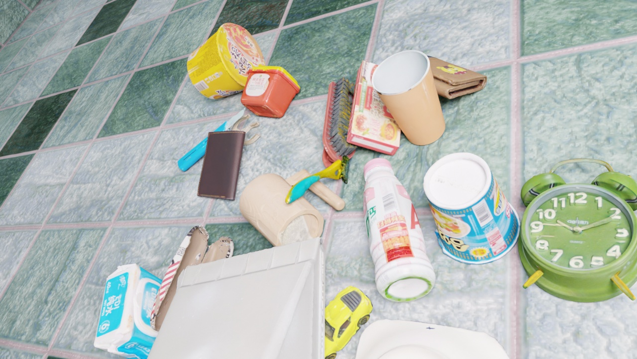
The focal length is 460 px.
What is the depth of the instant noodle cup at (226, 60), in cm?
94.0
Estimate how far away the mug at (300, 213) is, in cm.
66.5
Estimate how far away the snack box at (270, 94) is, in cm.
85.5
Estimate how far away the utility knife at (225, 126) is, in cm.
86.8
